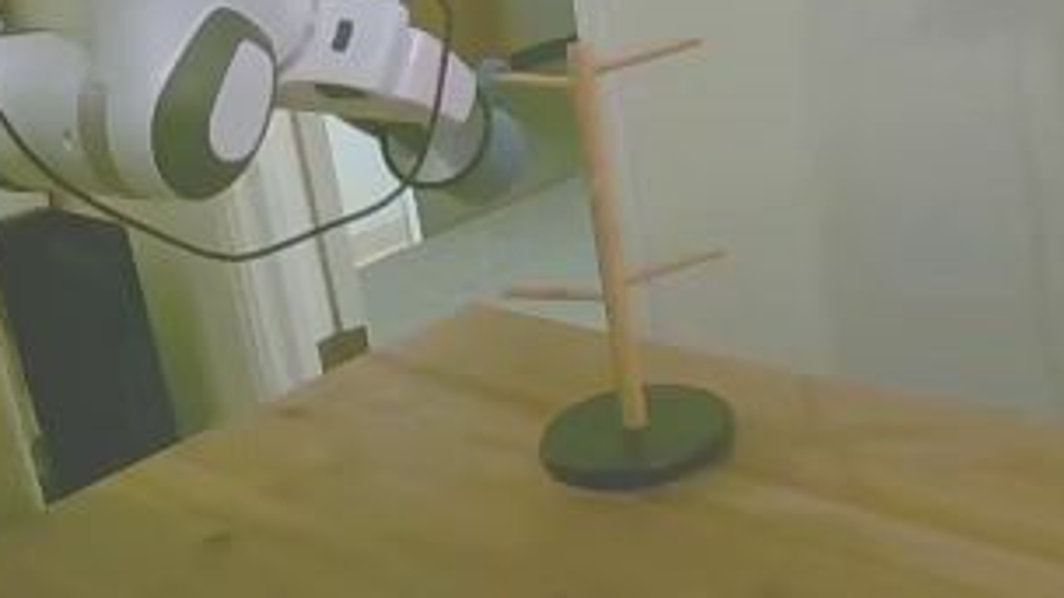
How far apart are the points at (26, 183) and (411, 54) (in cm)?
23.8
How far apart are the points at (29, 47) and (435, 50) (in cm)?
24.0
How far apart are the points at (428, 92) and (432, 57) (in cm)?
2.3
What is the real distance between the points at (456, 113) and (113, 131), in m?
0.23
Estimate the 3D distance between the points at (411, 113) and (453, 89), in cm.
4.1
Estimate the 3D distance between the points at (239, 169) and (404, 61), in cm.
14.2
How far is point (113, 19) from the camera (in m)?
0.75
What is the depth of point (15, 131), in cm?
77.4
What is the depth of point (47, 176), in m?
0.78
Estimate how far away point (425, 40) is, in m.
0.89
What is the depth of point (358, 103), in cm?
93.8
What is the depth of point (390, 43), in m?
0.86
